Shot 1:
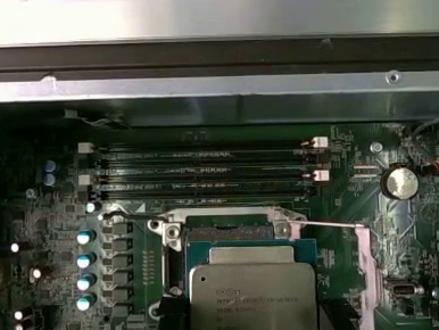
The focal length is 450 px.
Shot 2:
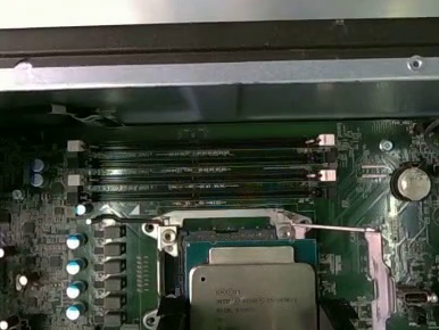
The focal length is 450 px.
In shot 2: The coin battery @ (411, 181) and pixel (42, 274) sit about 23.1 centimetres from each other.
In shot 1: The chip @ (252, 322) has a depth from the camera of 15.0 centimetres.
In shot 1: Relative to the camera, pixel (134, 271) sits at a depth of 29.5 centimetres.
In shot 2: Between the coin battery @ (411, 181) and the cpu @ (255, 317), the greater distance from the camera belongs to the coin battery.
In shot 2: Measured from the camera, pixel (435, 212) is 27.3 centimetres away.
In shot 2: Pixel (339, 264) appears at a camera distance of 27.4 centimetres.
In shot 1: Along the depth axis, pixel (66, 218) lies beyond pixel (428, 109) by 5.2 centimetres.
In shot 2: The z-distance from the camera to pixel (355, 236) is 27.4 centimetres.
